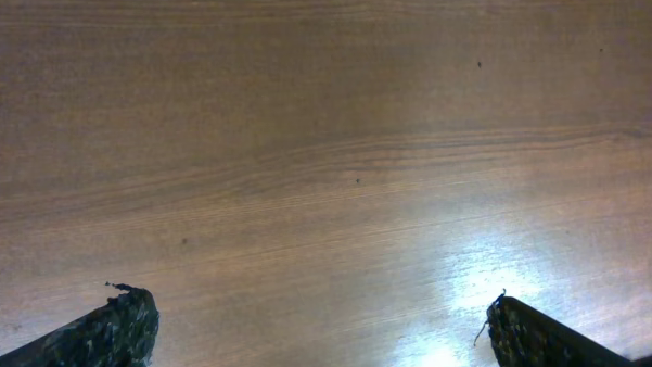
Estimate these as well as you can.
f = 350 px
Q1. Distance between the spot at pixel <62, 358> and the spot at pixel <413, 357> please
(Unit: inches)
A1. 16.3

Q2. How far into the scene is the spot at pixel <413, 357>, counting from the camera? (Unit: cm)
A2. 40.8

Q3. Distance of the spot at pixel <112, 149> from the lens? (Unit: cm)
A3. 33.1

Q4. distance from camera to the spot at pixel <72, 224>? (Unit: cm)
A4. 32.6

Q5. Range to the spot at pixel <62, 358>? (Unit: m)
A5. 0.063

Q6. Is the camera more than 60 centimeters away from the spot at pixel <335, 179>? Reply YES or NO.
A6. NO

